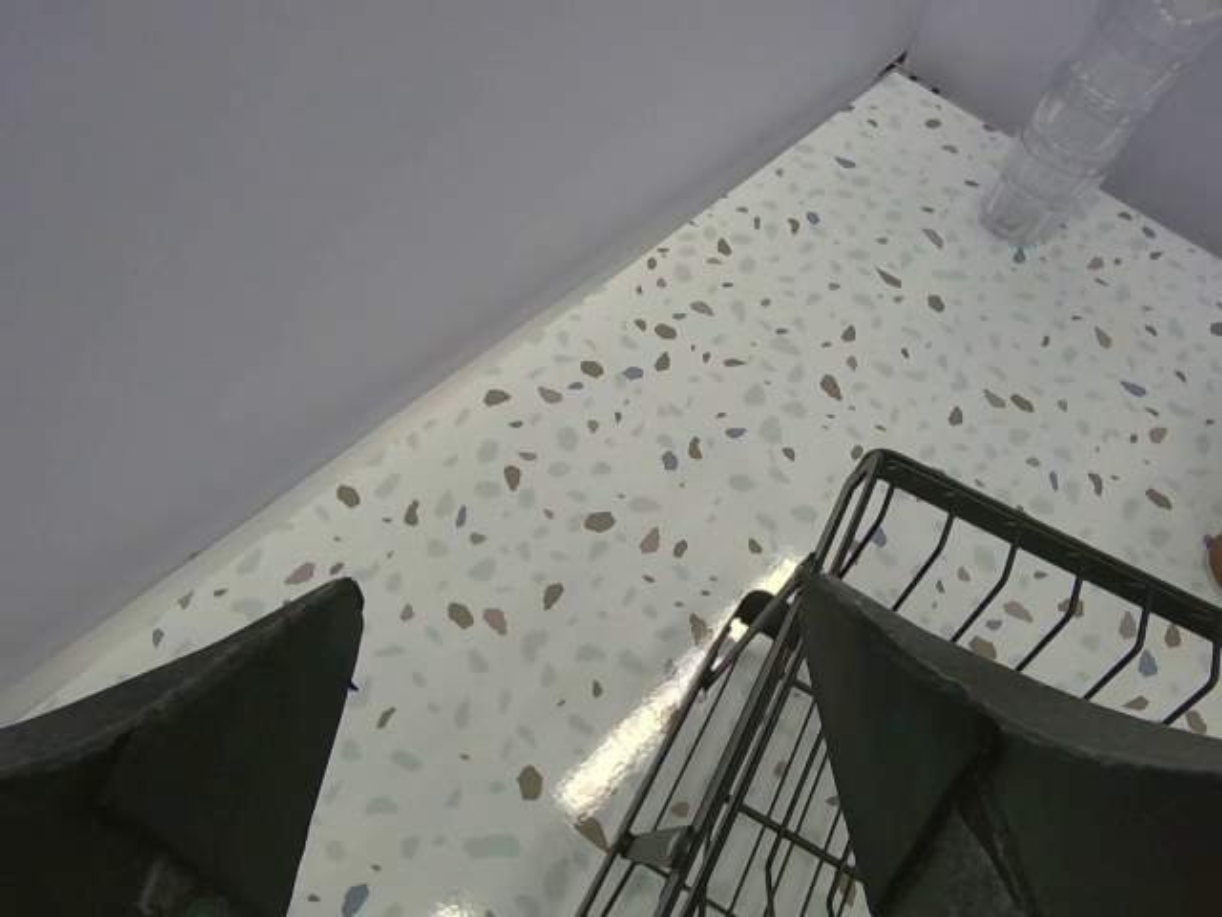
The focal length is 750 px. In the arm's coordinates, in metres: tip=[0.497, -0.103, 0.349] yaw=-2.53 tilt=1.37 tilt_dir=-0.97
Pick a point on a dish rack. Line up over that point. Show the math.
Dish rack: pixel (757, 845)
Spot straight below the gripper: (584, 792)
Error right in the image ≈ 0.099 m
Error up in the image ≈ -0.029 m
Image right, in the arm's axes = (cos(yaw), sin(yaw)) = (cos(-2.53), sin(-2.53)) = (-0.819, -0.574)
Image up, in the arm's axes = (-sin(yaw), cos(yaw)) = (0.574, -0.819)
Move = error right × image right + error up × image up = 0.099 × (-0.819, -0.574) + (-0.029) × (0.574, -0.819) = (-0.098, -0.033) m
New position = tip + move = (0.497, -0.103) + (-0.098, -0.033) = (0.399, -0.136) m
Length of the move = √((-0.098)² + (-0.033)²) = 0.103 m
Lined up already (within 0.02 m)? 0.103 ≥ 0.02, so no
